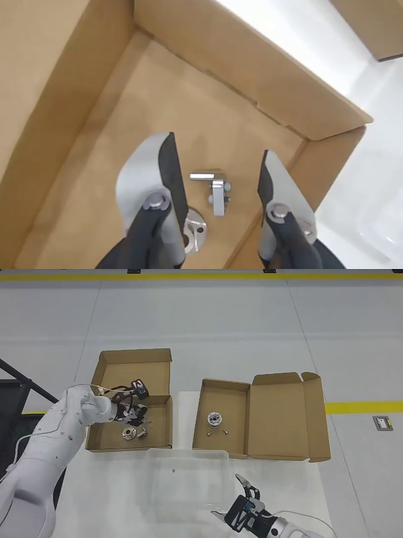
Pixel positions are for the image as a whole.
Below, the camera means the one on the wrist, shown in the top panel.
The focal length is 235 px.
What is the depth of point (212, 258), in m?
0.26
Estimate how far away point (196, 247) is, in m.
0.25
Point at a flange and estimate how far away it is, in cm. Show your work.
Pixel: (195, 232)
Endpoints: (195, 209), (195, 252)
Size in pixels = 252 − 209 = 43 px
Real size ≈ 4.7 cm
Distance from the camera = focal length × real size ÷ size in pixels = 235 × 4.7 ÷ 43 = 25.7 cm
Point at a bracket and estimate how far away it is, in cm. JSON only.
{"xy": [216, 191], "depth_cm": 22.8}
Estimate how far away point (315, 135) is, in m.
0.23
